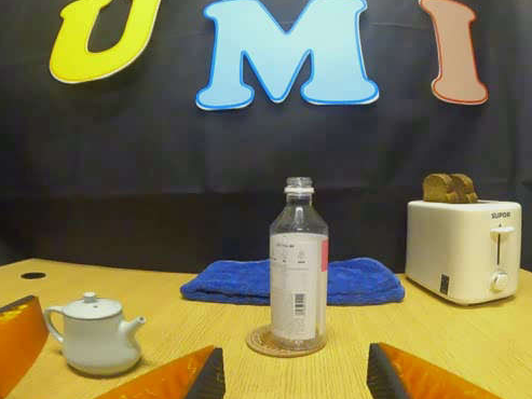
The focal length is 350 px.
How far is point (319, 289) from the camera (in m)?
0.35
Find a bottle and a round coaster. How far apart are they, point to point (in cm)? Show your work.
Bottle: pixel (298, 233), depth: about 33.7 cm
Round coaster: pixel (260, 338), depth: about 36.9 cm
Difference across the image: about 14.9 cm
Depth difference = 36.9 - 33.7 = 3.2 cm
Total distance = sqrt(difference across the image^2 + depth difference^2) = sqrt(14.9^2 + 3.2^2) = 15.2 cm
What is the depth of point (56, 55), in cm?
60.6
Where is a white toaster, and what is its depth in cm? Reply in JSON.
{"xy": [461, 235], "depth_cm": 43.5}
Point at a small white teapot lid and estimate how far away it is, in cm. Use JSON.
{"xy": [92, 308], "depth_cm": 26.7}
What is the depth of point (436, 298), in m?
0.49
